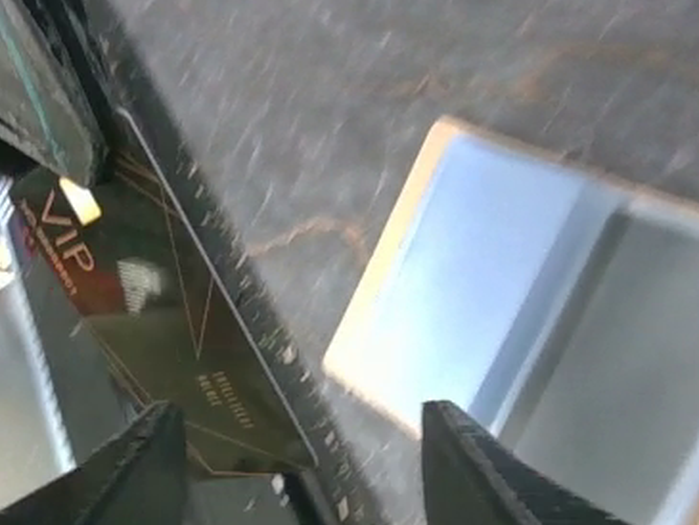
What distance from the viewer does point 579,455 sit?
0.794 ft

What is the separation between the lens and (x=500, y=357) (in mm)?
264

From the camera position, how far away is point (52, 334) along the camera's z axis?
0.46 metres

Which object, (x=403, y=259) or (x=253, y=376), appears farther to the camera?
(x=403, y=259)

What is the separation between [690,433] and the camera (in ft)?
0.74

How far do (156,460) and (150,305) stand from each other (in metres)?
0.07

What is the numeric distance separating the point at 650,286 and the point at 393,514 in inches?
4.59

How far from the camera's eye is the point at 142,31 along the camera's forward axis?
0.49 m

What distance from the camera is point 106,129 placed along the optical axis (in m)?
0.17

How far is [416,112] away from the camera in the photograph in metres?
0.33

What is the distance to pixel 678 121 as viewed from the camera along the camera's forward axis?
0.848 ft

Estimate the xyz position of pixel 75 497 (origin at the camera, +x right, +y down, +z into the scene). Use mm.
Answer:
(-32, 27, 93)

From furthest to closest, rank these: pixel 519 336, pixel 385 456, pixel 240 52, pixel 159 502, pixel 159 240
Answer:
pixel 240 52
pixel 385 456
pixel 519 336
pixel 159 240
pixel 159 502

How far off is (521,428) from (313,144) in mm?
166

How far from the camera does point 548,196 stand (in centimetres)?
26.6

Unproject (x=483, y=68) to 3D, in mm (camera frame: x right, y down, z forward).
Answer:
(49, -71, 314)

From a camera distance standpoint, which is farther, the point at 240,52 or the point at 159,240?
the point at 240,52

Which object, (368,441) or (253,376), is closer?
(253,376)

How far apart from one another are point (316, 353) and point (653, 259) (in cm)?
13.8

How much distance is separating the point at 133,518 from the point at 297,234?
0.26 metres

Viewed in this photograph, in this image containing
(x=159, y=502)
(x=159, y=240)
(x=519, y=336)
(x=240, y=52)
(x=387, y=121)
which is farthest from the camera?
(x=240, y=52)

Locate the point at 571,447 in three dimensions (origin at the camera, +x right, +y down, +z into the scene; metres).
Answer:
(0.065, 0.055, 0.244)

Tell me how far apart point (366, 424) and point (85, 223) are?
0.15 meters
